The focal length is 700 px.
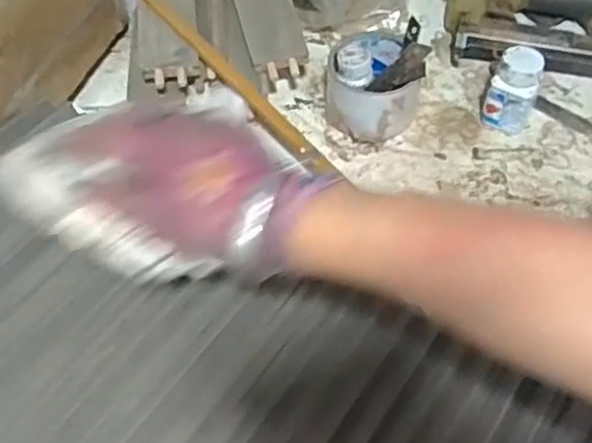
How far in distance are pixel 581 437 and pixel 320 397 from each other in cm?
15.4

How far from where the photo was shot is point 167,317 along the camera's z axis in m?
0.45

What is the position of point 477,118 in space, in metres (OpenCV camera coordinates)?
(0.174, -0.098, 0.666)

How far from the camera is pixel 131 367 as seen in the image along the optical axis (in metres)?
0.43

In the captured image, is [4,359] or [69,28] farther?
[69,28]

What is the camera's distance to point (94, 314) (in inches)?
17.88

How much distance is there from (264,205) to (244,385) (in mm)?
130

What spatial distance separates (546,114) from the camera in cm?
66.5

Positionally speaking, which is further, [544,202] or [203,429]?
[544,202]

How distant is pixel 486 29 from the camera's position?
702 millimetres

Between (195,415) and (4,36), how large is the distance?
332mm

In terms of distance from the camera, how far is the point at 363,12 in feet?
2.51

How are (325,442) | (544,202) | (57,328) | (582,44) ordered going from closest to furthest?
(325,442)
(57,328)
(544,202)
(582,44)

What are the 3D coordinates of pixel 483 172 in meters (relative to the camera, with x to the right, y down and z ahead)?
(0.169, -0.044, 0.622)

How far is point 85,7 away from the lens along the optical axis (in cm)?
64.4

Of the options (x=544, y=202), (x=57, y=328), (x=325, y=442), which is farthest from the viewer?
(x=544, y=202)

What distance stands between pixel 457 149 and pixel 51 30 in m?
0.36

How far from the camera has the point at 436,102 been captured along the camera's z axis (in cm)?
67.7

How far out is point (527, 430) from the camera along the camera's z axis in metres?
0.40

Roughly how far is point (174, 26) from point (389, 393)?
40.5cm

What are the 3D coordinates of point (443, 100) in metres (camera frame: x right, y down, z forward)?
(0.144, -0.117, 0.680)

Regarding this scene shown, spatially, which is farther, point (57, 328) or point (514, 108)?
point (514, 108)

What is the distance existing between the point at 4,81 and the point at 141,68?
0.436 feet
